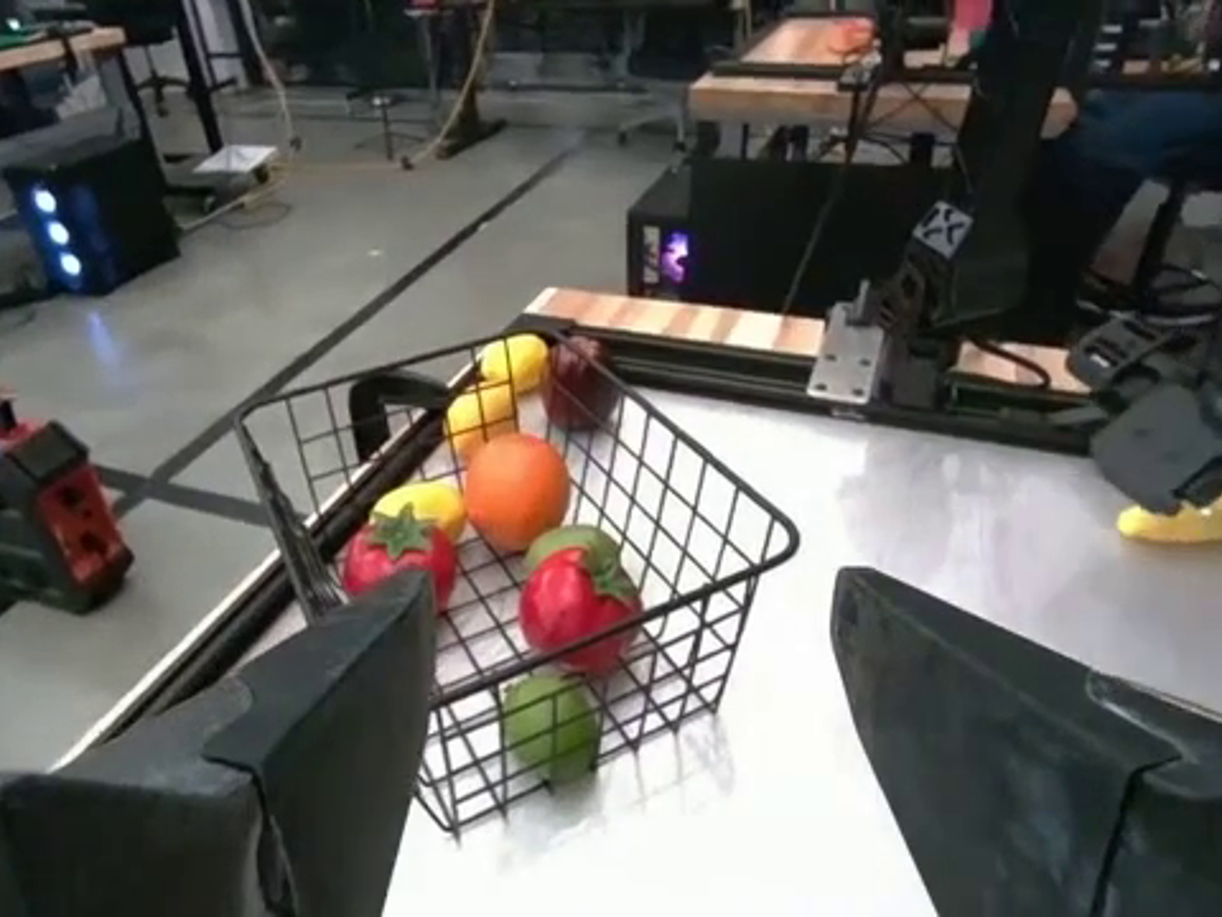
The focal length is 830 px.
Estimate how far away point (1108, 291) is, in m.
2.49
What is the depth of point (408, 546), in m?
0.49
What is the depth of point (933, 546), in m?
0.56
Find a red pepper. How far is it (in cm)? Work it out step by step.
Position in the image: (400, 543)
Edges: (350, 544), (457, 565)
Apparent size = √((457 − 350)² + (565 − 544)²) = 109 px
Real size ≈ 6.6 cm
Distance from the camera = focal length × real size / apparent size = 830 × 6.6 / 109 = 50.3 cm
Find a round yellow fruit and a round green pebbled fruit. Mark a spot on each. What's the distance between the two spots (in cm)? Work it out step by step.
Round yellow fruit: pixel (434, 497), depth ≈ 54.6 cm
Round green pebbled fruit: pixel (553, 722), depth ≈ 36.6 cm
Gap in the image plane ≈ 12.2 cm
Depth gap = 54.6 − 36.6 = 18.0 cm
Total distance = √(gap in the image plane² + depth gap²) = √(12.2² + 18.0²) = 21.7 cm
